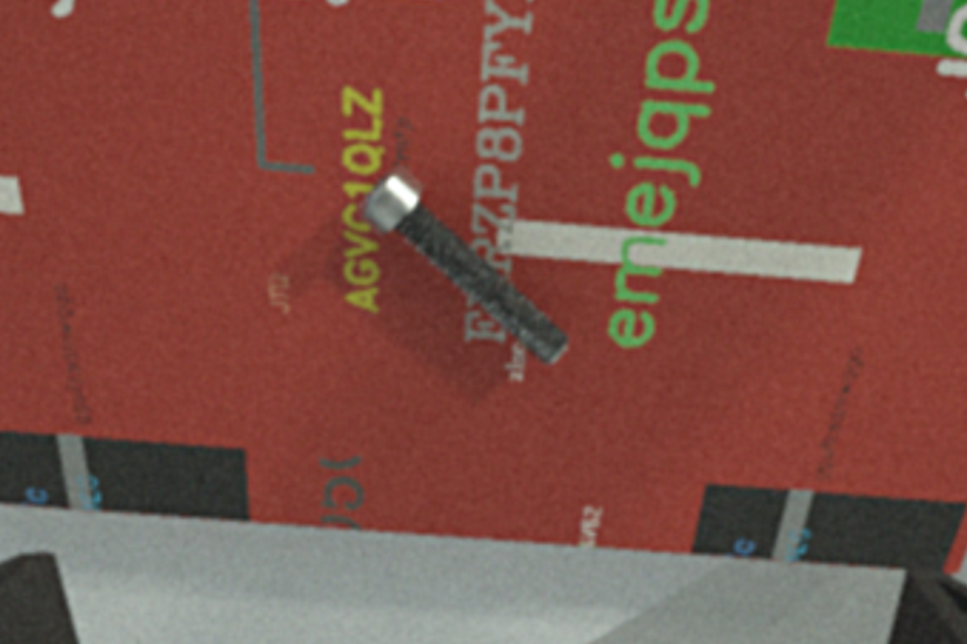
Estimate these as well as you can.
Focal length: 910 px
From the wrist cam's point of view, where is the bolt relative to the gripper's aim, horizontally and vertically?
Left 0.3 inches, up 0.9 inches
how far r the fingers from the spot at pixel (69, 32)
4.9 inches
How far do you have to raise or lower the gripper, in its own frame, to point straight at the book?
Up 2.7 inches
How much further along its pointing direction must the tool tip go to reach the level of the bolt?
2.8 inches
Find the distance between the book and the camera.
6.1 inches
